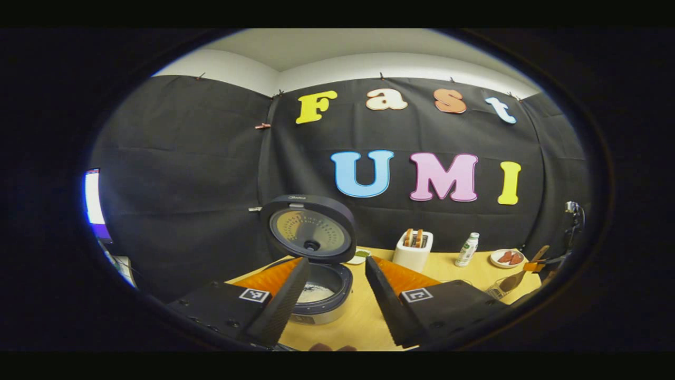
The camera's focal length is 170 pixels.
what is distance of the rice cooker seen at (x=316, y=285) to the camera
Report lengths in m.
Estimated at 0.465 m.
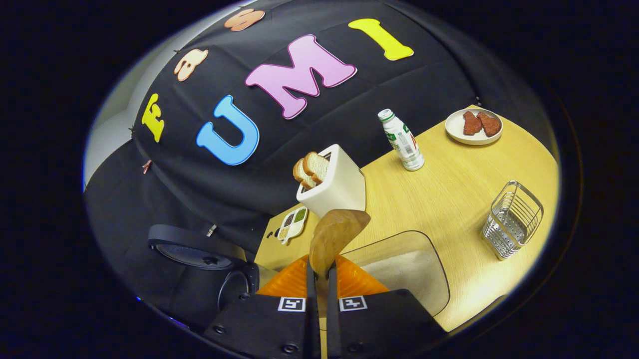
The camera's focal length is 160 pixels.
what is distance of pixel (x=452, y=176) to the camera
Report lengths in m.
Estimated at 0.291 m.
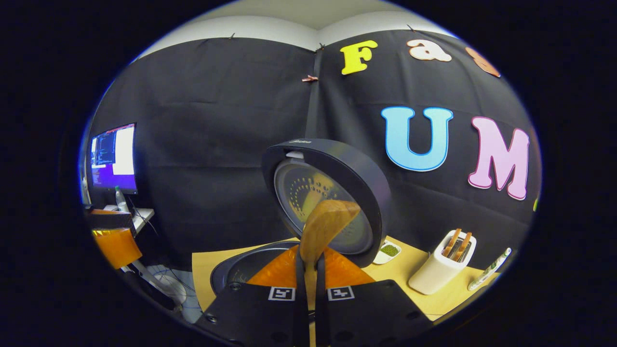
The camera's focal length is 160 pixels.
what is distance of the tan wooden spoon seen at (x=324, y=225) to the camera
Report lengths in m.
Estimated at 0.098 m.
